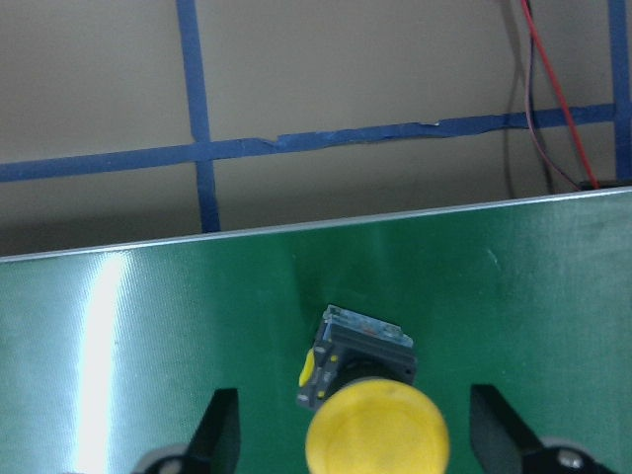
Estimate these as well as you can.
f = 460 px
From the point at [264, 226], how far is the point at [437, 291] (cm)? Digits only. 11
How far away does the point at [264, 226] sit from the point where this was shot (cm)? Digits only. 26
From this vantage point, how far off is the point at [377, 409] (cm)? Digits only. 15
